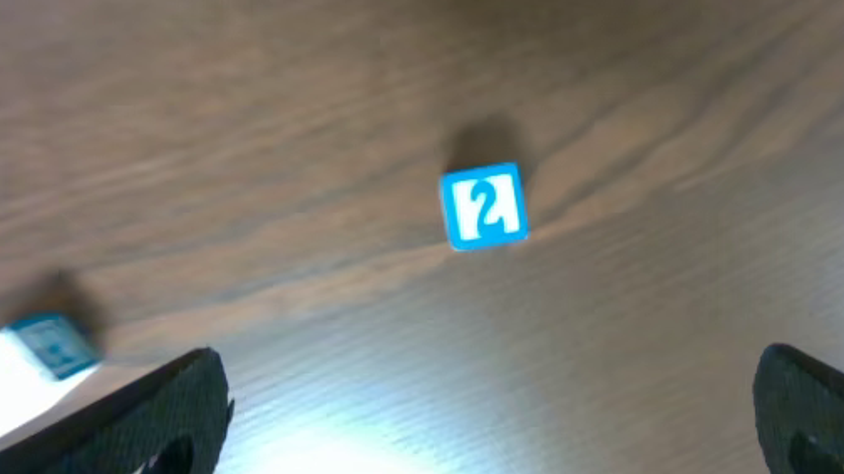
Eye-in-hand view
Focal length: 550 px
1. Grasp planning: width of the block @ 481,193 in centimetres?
3.0
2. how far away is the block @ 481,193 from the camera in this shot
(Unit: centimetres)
20.8
